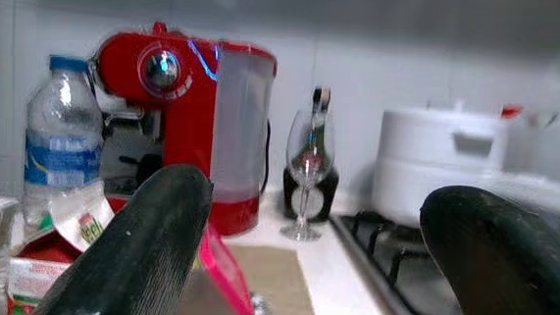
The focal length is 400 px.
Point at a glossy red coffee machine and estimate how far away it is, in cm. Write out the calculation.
Position in the image: (210, 86)
Edge pixels: (164, 145), (275, 58)
Size in the image = √((275 - 164)² + (145 - 58)²) = 141 px
Real size ≈ 20.9 cm
Distance = focal length × real size / size in the image = 400 × 20.9 / 141 = 59.3 cm
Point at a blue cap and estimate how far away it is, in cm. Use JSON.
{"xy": [66, 63], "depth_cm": 34.9}
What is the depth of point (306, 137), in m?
0.627
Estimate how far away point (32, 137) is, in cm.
33.8
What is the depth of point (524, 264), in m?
0.065
